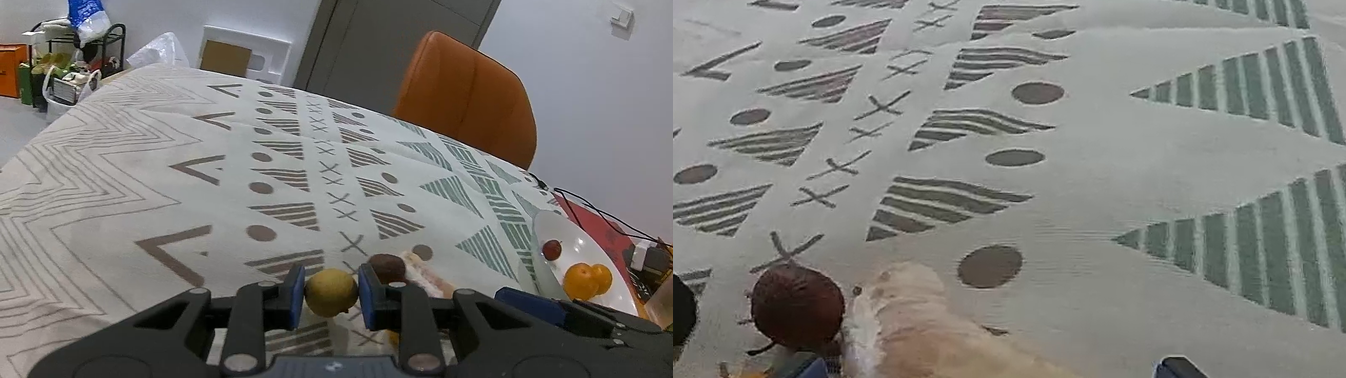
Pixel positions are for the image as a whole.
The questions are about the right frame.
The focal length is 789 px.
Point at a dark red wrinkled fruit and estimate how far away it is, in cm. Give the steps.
Pixel: (799, 308)
Edges: (748, 297), (843, 316)
Size in the image = √((843 − 748)² + (316 − 297)²) = 97 px
Actual size ≈ 2.6 cm
Depth = focal length × actual size / size in the image = 789 × 2.6 / 97 = 21.1 cm
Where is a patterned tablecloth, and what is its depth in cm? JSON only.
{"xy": [1072, 139], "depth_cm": 26.1}
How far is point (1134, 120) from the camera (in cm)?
26.4
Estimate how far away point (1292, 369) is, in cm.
16.9
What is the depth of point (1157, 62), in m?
0.294
